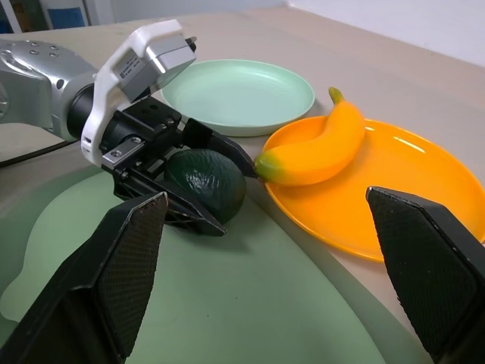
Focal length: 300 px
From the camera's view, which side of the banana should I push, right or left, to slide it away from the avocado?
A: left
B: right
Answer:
A
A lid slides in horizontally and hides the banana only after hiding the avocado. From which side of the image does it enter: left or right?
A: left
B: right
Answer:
A
